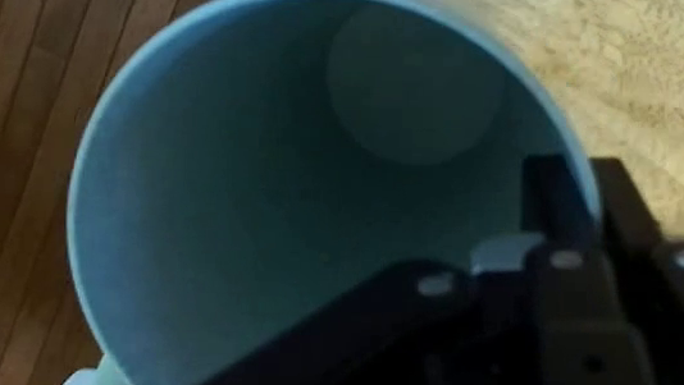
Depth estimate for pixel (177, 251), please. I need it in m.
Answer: Close to 0.195 m.
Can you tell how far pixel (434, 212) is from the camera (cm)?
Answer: Pixel (434, 212) sits about 24.8 cm away.
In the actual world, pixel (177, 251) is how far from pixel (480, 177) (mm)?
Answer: 89 mm
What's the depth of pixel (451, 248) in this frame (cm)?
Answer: About 23.3 cm.
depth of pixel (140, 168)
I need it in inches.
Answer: About 7.2 in from the camera.
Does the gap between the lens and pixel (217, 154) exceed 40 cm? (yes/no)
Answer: No
